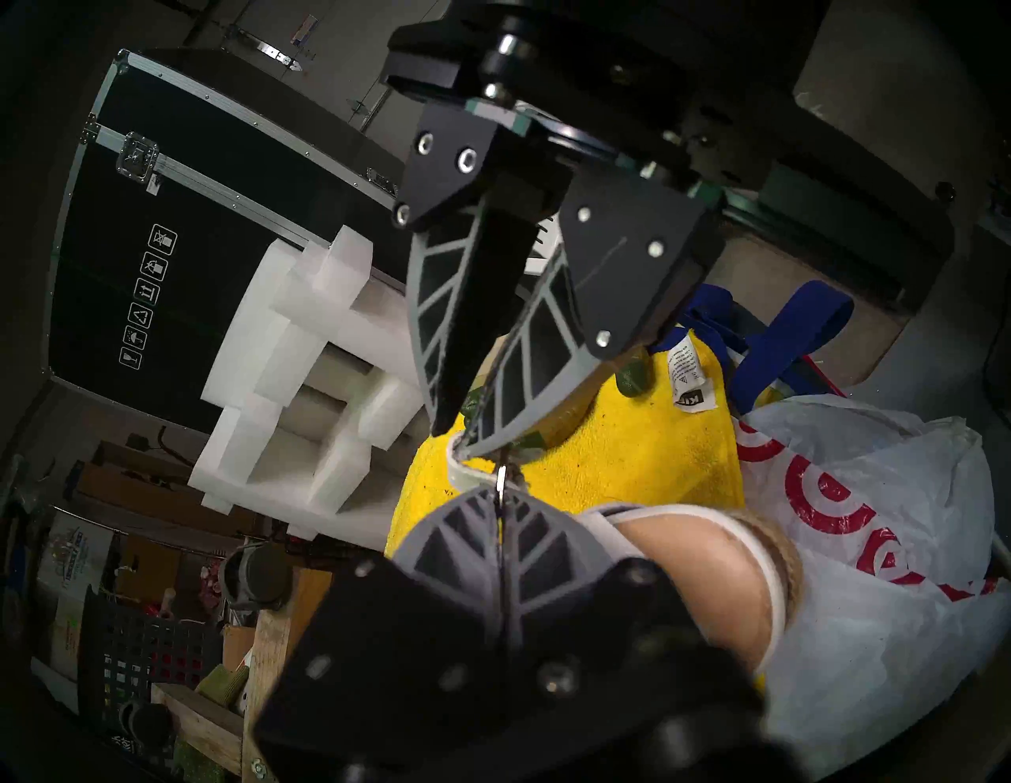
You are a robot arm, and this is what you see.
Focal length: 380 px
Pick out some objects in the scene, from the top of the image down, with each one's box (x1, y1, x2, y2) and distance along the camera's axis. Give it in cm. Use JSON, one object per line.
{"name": "blue strap", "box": [651, 281, 854, 414], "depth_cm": 19.1}
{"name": "yellow towel", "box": [385, 334, 744, 556], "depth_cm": 21.9}
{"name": "wooden plank", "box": [241, 568, 332, 783], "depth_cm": 26.1}
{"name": "cardboard box", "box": [222, 626, 255, 671], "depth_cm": 51.6}

